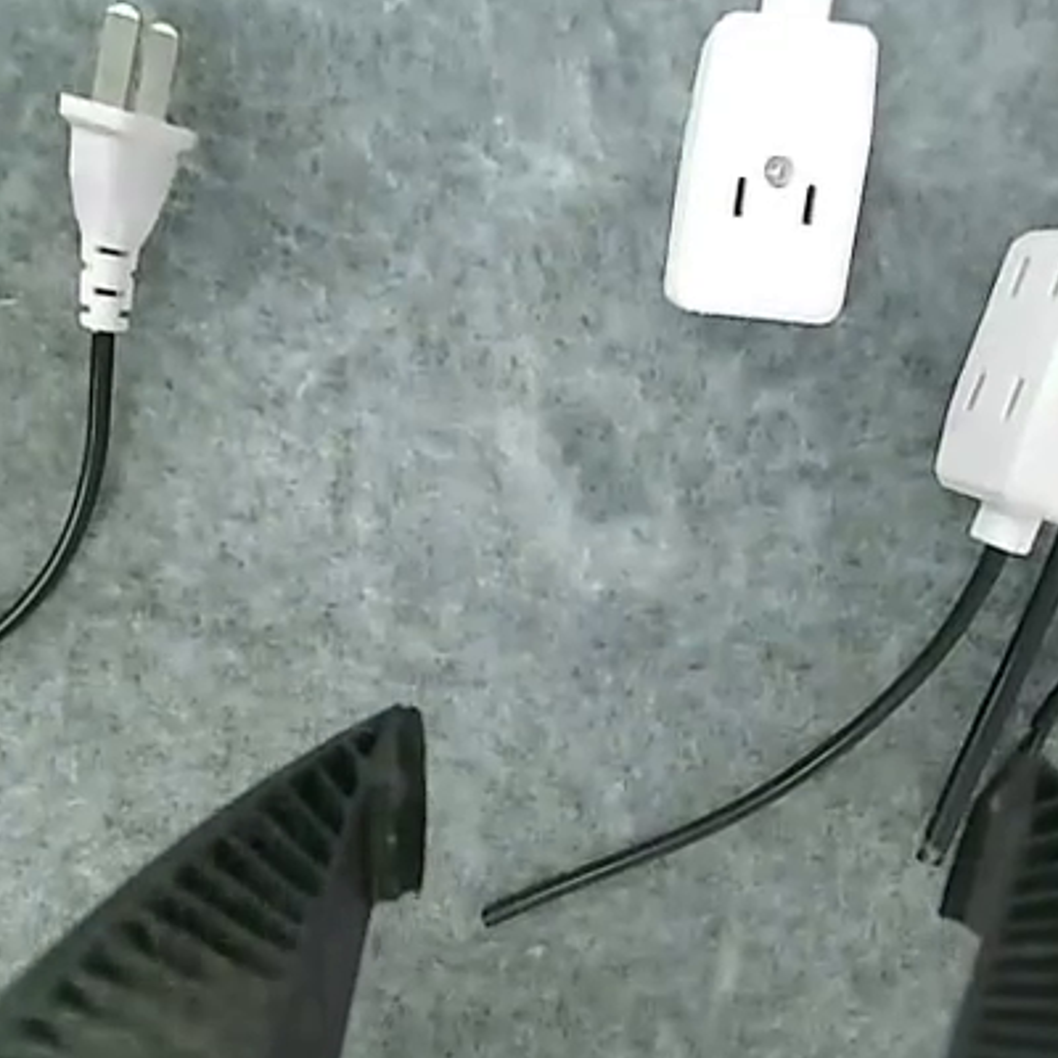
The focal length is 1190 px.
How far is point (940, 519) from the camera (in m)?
0.232
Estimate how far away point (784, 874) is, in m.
0.244
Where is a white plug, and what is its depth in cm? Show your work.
Location: (776, 149)
Edges: (685, 132), (868, 160)
Apparent span = √((868 - 685)² + (160 - 132)²) = 185 px
Real span ≈ 3.1 cm
Distance from the camera = focal length · real span / apparent span = 1190 · 3.1 / 185 = 19.9 cm
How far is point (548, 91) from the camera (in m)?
0.216
